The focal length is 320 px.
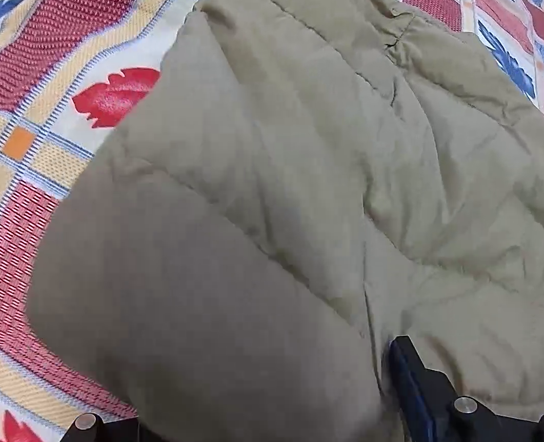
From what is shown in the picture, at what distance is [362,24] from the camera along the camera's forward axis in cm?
19.5

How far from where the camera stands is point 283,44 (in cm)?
16.8

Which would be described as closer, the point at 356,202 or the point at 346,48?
the point at 356,202

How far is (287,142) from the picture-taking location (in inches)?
5.67

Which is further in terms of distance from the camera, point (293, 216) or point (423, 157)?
point (423, 157)

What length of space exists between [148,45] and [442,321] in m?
0.245

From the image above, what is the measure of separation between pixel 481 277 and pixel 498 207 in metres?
0.051

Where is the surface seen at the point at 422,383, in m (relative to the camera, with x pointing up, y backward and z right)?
(-0.047, -0.076, 0.043)

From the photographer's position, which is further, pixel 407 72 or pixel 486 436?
pixel 407 72

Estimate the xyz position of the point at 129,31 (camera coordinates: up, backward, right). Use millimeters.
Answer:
(131, -172, -101)

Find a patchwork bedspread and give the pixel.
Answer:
[0,158]

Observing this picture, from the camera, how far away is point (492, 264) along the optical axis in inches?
6.71

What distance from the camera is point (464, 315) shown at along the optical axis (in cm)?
15.3

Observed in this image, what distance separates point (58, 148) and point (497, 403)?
302 millimetres

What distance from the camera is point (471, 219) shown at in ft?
0.557

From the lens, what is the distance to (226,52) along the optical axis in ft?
0.527

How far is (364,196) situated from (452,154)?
0.252 feet

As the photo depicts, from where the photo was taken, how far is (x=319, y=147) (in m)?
0.152
